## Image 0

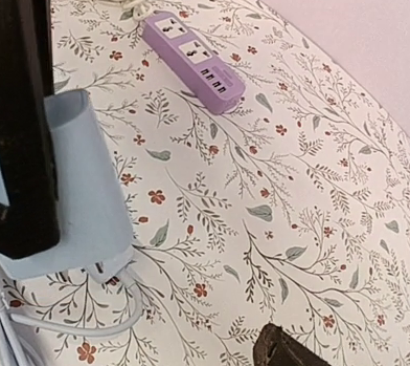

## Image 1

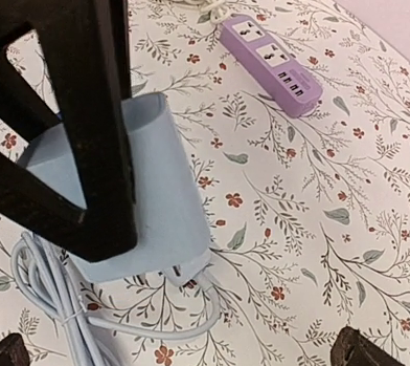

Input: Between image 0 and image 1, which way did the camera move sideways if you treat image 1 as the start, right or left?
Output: right
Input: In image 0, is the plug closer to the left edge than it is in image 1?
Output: yes
